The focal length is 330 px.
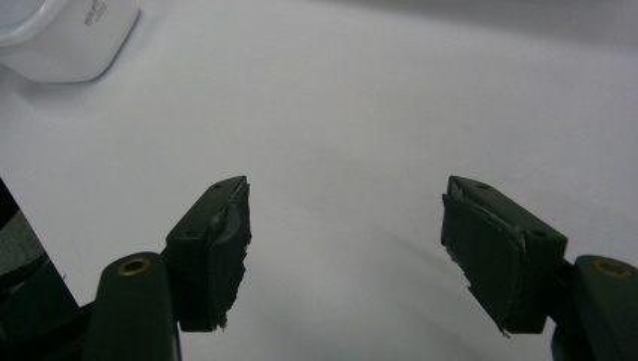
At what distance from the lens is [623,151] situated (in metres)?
0.138

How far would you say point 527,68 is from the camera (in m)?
0.168

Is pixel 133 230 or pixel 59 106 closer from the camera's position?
pixel 133 230

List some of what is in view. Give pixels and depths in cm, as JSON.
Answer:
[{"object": "container", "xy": [66, 36], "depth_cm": 26.9}]

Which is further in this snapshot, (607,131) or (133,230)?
(133,230)

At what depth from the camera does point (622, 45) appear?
0.156 m

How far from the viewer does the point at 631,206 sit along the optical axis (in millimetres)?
130

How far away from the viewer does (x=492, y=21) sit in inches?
7.30

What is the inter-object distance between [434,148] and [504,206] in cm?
9.2

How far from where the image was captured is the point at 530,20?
177mm

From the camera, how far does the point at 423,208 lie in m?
0.157

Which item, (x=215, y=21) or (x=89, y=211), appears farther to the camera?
(x=215, y=21)

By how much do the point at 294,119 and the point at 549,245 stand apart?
0.162m

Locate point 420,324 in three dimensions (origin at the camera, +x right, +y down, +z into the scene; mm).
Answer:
(43, 61, 137)

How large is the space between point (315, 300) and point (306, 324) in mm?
11

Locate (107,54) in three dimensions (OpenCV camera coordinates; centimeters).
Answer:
(-19.6, -11.7, 30.2)

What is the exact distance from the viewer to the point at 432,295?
0.460 ft

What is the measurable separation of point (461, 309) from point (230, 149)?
159 mm
